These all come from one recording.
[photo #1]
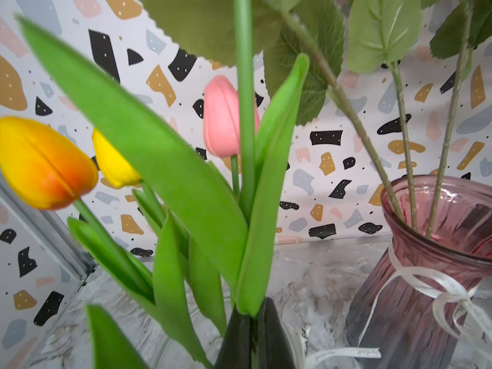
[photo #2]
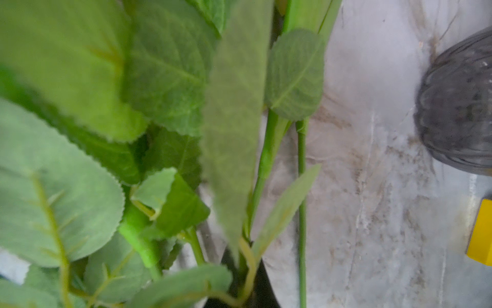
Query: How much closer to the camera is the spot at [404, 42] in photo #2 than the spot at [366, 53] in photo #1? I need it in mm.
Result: 34 mm
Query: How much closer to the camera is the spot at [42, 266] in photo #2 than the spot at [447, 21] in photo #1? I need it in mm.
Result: 109 mm
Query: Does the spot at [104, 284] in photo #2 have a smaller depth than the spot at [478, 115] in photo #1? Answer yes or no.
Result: Yes
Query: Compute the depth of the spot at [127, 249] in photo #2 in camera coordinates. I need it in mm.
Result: 84 mm
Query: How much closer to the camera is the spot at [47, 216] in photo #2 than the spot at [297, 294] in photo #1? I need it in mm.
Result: 272 mm
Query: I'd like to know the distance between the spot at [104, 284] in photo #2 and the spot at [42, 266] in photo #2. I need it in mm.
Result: 25 mm
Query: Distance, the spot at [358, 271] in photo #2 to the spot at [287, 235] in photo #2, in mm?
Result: 79 mm
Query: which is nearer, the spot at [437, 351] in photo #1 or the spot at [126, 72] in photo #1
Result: The spot at [437, 351] in photo #1
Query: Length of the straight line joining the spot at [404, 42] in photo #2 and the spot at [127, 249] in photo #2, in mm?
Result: 228 mm
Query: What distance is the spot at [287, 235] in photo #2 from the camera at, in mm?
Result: 125 mm
